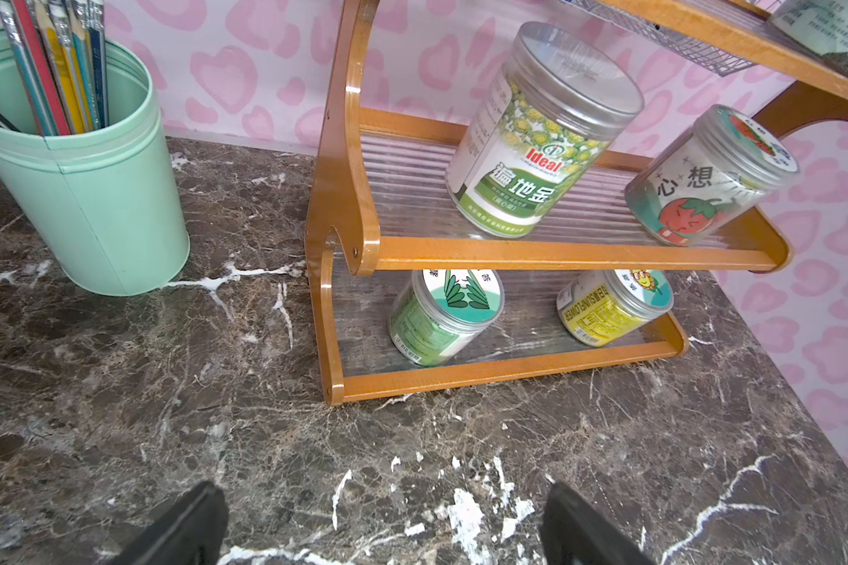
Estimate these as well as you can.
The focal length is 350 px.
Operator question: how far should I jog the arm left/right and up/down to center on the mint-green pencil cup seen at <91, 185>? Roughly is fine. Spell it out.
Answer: left eighteen centimetres, up five centimetres
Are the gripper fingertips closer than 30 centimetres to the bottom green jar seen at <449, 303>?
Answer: yes
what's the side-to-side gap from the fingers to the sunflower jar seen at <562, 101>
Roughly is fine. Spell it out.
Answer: right ten centimetres
